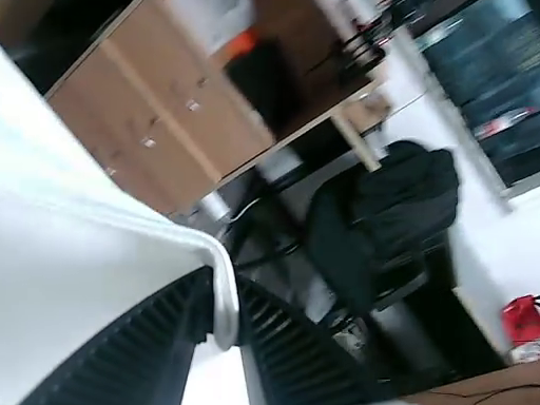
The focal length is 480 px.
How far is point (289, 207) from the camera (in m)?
2.419
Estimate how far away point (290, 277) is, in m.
2.313
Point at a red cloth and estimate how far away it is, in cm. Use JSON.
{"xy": [525, 325], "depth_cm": 213.7}
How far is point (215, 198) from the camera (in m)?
2.094
